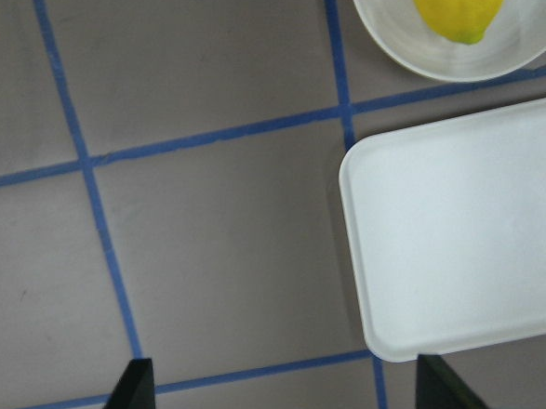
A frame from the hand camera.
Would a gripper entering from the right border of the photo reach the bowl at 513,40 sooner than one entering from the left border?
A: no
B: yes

B

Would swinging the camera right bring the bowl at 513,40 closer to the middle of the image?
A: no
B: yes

B

